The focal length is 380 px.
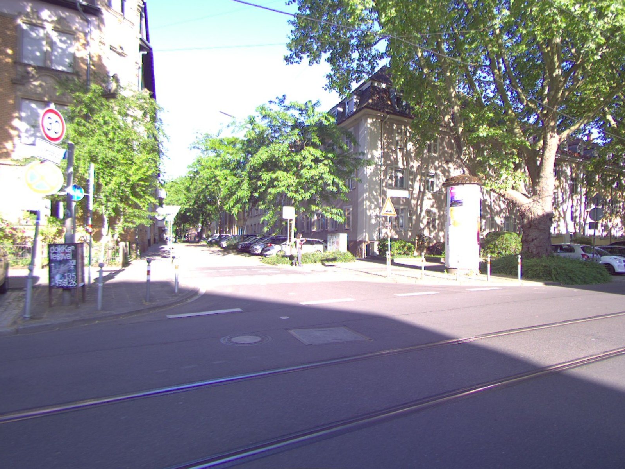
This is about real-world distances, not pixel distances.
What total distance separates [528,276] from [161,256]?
59.3 feet

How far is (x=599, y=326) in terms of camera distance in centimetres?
690

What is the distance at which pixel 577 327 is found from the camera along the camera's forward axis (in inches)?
266

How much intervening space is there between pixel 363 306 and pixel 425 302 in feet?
5.42

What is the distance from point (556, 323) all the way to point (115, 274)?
1254 cm

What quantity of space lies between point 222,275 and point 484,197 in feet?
93.5

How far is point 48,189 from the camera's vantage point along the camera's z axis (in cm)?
712

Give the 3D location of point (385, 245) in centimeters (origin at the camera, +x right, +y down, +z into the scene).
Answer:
(479, 70, 2520)

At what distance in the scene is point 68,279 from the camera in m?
7.83

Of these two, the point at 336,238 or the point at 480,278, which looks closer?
the point at 480,278

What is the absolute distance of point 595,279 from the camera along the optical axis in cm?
1543

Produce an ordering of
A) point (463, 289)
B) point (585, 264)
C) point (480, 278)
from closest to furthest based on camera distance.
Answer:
1. point (463, 289)
2. point (480, 278)
3. point (585, 264)

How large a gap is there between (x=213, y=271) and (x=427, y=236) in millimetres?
20745

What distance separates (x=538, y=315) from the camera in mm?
7746

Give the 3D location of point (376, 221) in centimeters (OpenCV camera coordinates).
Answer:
(467, -88, 2795)

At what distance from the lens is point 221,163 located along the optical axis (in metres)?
38.2

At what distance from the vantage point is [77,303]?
7976mm

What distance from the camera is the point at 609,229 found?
1832 inches

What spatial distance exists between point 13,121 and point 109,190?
6.21 metres

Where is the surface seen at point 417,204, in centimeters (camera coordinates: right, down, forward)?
(822, -227, 3009)

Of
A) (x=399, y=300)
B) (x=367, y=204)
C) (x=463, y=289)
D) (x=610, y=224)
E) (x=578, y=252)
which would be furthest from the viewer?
(x=610, y=224)

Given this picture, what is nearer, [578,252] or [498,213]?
[578,252]

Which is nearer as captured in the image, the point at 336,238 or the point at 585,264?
the point at 585,264
